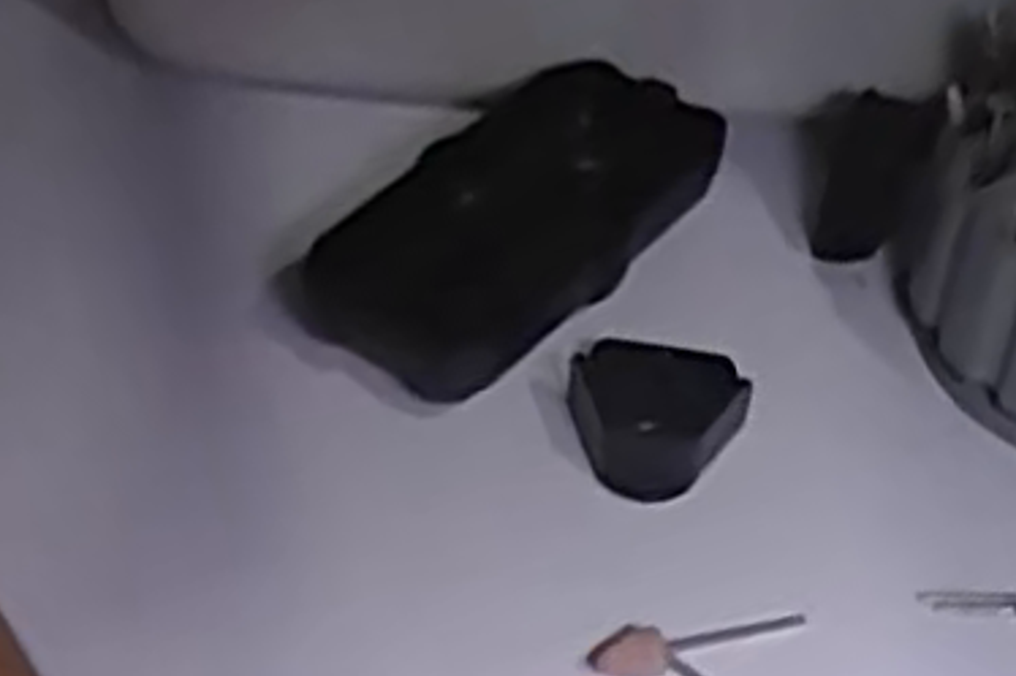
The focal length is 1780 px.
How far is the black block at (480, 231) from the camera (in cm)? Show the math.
Opposite edges: (349, 354), (674, 87)
Actual size ≈ 10.2 cm
Apparent size = √((674 − 349)² + (354 − 87)²) = 421 px
Distance = focal length × actual size ÷ apparent size = 1780 × 10.2 ÷ 421 = 43.1 cm
